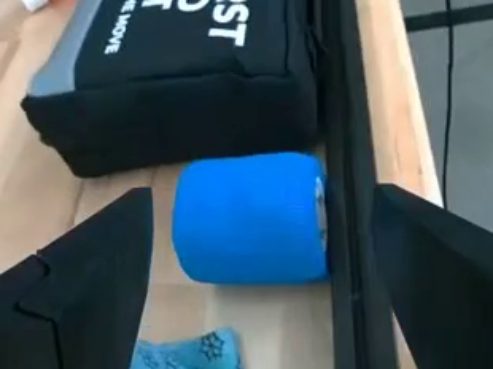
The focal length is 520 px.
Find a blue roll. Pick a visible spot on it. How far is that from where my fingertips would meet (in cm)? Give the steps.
Where the fingertips would meet: pixel (276, 216), depth: about 10.9 cm
Blue roll: pixel (252, 220), depth: about 18.3 cm
Ahead = object depth - fingertip depth = 18.3 - 10.9 = 7.4 cm
Right of the fingertips: about -0.1 cm
Down from the fingertips: about 1.4 cm
Total distance = sqrt(ahead^2 + right^2 + down^2) = sqrt(7.4^2 + (-0.1)^2 + 1.4^2) = 7.5 cm
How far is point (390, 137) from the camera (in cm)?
23.5
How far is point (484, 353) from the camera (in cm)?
6.9
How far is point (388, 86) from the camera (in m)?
0.258
